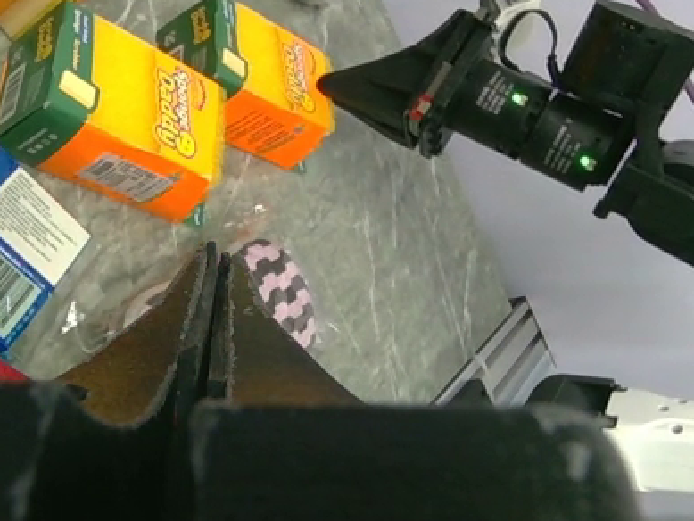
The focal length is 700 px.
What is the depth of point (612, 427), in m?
0.50
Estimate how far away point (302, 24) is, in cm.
68.1
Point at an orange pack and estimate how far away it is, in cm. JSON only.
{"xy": [264, 68], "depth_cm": 49.4}
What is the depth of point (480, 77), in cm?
48.4
